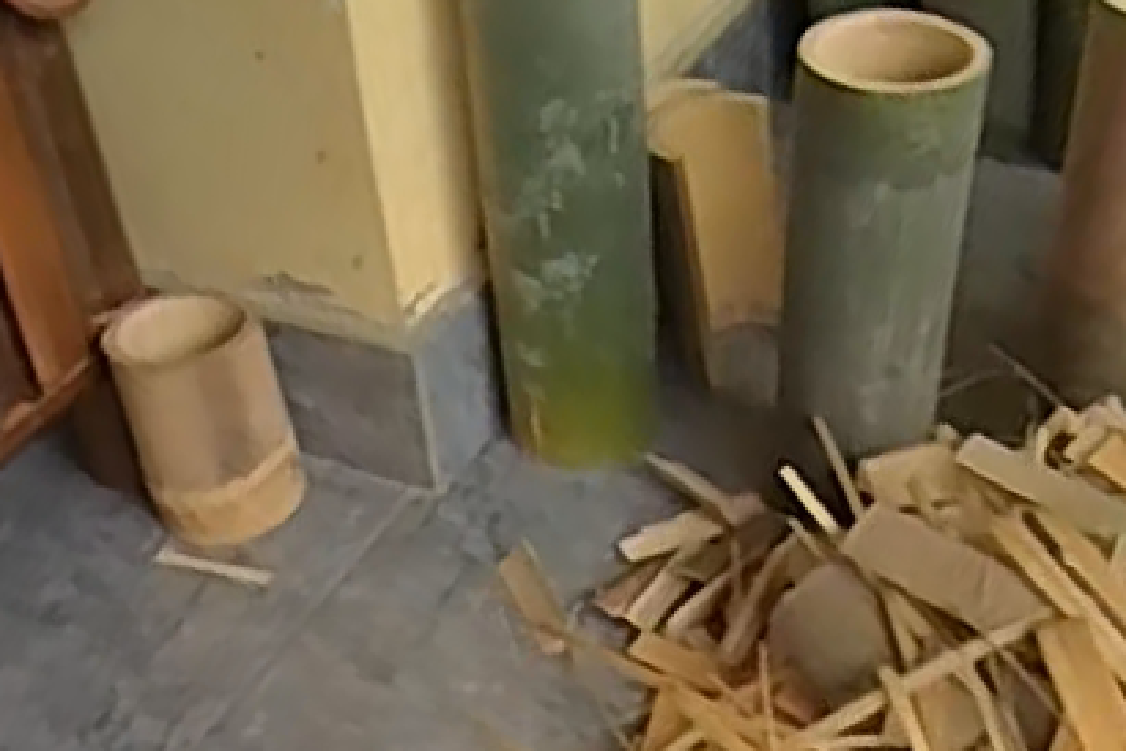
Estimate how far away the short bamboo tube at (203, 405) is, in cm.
94.8
